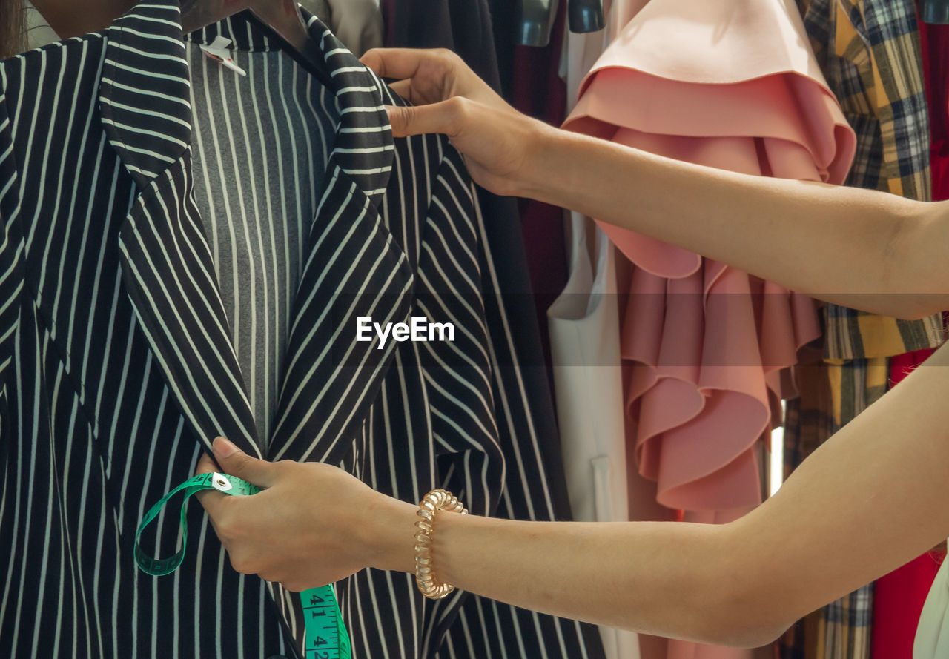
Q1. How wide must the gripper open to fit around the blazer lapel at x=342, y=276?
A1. Width-wise, the blazer lapel at x=342, y=276 comes in at 6.5 cm.

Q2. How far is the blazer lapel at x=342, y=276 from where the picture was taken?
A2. The distance from the camera to the blazer lapel at x=342, y=276 is 79.6 cm.

